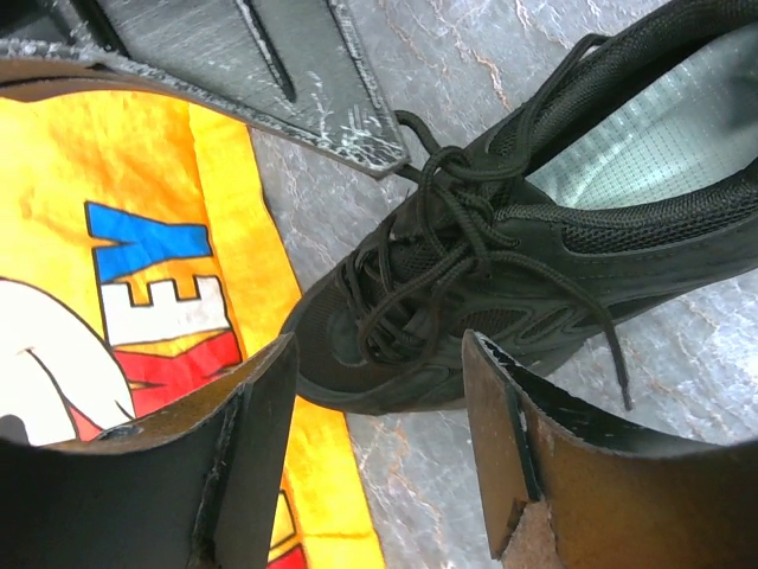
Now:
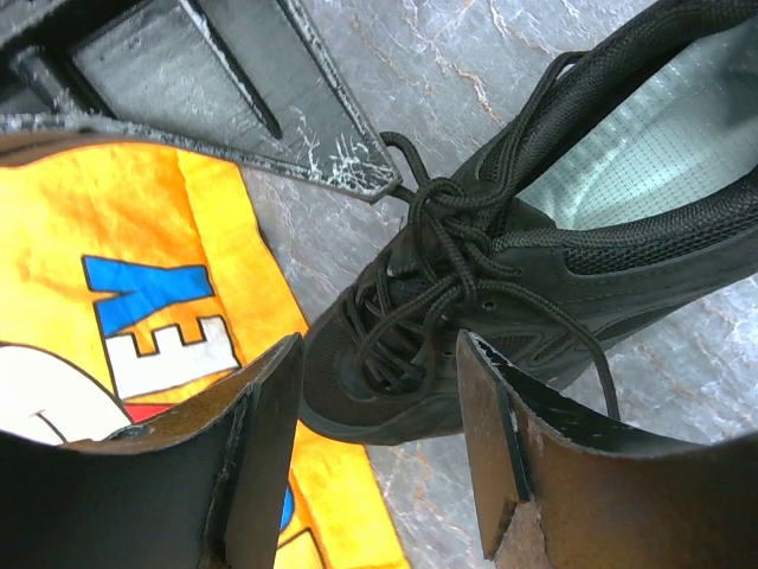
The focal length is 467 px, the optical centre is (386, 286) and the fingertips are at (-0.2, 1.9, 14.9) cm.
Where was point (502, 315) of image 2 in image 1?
[497, 287]
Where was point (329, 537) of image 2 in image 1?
[302, 502]
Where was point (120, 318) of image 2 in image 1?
[117, 266]
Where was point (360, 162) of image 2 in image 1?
[371, 136]
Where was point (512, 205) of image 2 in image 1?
[517, 184]
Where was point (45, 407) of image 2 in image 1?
[36, 344]
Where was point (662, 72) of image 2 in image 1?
[674, 72]
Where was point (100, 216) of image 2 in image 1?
[106, 164]
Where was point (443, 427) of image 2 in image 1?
[425, 400]
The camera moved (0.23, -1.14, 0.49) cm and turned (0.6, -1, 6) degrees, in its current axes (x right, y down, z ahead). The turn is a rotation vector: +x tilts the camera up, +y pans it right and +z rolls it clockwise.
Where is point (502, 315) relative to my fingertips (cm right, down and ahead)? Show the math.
Match in image 1: (497, 287)
Lens distortion: small
Without the rotation = (497, 287) rotated by (-0.6, 1, -6) degrees = (505, 280)
Parallax in y = 280 - 315 = -35 px
Pixels from centre = 280 - 286 = -6 px
Depth = (focal length · move down - pixels from centre · move ahead) / parallax = (467 · (-1.14) - (-6) · 0.49) / (-35) = (-532.38 - (-2.94)) / (-35) = -529.44 / (-35) = 15.1 cm
Right of the camera = (x - centre x) · depth / focal length = (502 - 386) · 15.1 / 467 = 3.8 cm
Down from the camera = (y - centre y) · depth / focal length = (315 - 286) · 15.1 / 467 = 0.9 cm
From the fingertips = (right, down, depth) - fingertips = (3.8, 0.9, 15.1) - (-0.2, 1.9, 14.9) = (4.0, -1.0, 0.2) cm
Between the fingers? maybe
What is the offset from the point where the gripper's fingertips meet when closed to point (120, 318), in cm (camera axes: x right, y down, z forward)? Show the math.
Match in image 1: (117, 266)
Lens distortion: small
Without the rotation = (117, 266) rotated by (-0.6, 1, -6) degrees = (127, 299)
Parallax in y = 299 - 318 = -19 px
Pixels from centre = 299 - 286 = 13 px
Depth = (focal length · move down - pixels from centre · move ahead) / parallax = (467 · (-1.14) - 13 · 0.49) / (-19) = (-532.38 - 6.37) / (-19) = -538.75 / (-19) = 28.4 cm
Right of the camera ≈ -16.4 cm
Down from the camera ≈ 1.9 cm
From the fingertips = (right, down, depth) - fingertips = (-16.4, 1.9, 28.4) - (-0.2, 1.9, 14.9) = (-16.2, 0.0, 13.5) cm
Between the fingers? no
